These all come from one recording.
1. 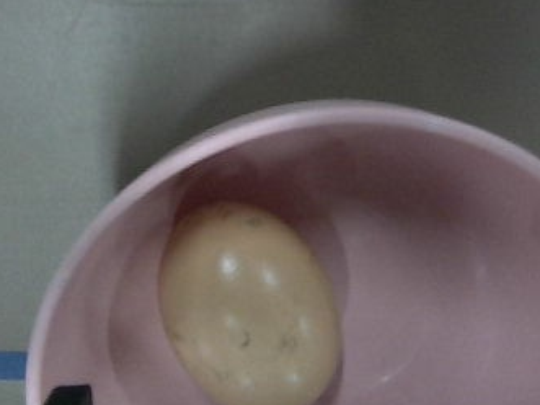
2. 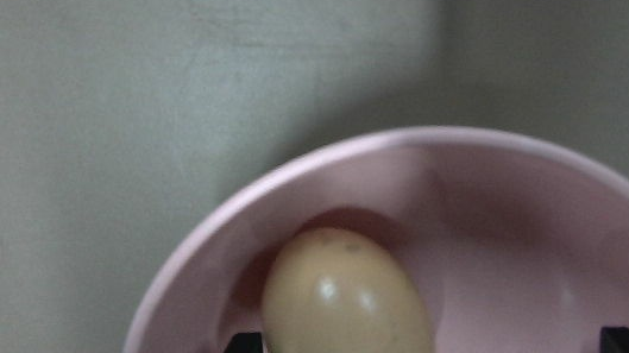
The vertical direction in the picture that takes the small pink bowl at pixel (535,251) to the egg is down.
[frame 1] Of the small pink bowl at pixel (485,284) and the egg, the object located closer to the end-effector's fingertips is the egg.
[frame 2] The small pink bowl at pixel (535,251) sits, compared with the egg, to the right in the photo.
